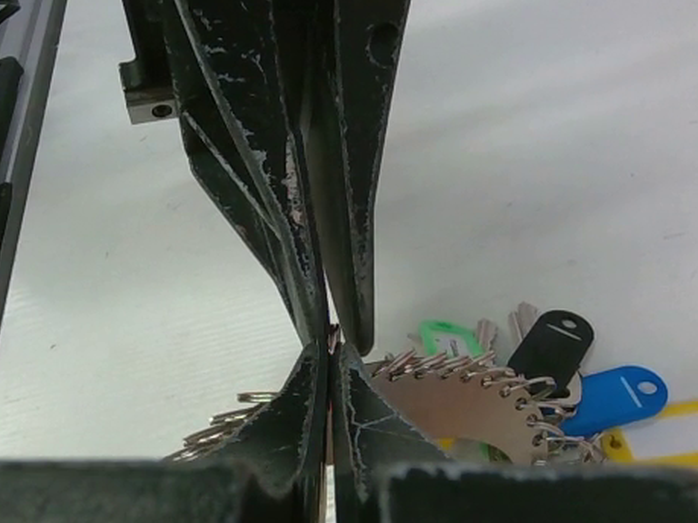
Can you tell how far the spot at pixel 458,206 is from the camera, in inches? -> In camera coordinates, the spot at pixel 458,206 has a depth of 11.4 inches.
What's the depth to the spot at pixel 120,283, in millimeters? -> Relative to the camera, the spot at pixel 120,283 sits at a depth of 307 millimeters.
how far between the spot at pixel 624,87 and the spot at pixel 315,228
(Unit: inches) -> The real-world distance between the spot at pixel 624,87 and the spot at pixel 315,228 is approximately 9.6 inches.
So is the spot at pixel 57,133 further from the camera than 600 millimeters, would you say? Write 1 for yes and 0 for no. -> 0
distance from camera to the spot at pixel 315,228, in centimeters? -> The spot at pixel 315,228 is at a depth of 14.6 centimeters.
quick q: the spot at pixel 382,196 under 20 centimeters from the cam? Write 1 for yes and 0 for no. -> 0
